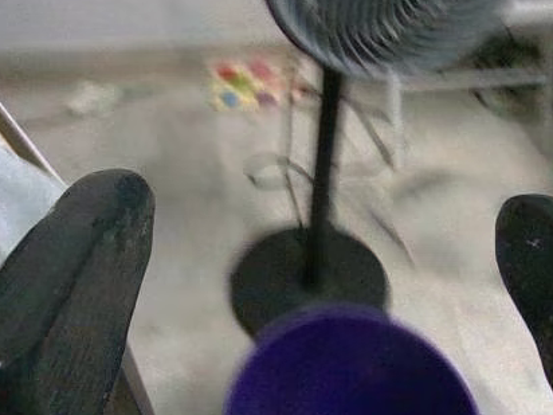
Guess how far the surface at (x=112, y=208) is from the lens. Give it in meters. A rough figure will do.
0.08 m.
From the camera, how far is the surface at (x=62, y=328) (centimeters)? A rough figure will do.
6 cm.
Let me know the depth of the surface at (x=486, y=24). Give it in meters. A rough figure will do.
0.51 m.
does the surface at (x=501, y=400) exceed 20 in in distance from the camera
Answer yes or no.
Yes.
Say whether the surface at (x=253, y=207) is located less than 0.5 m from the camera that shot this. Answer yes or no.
No.
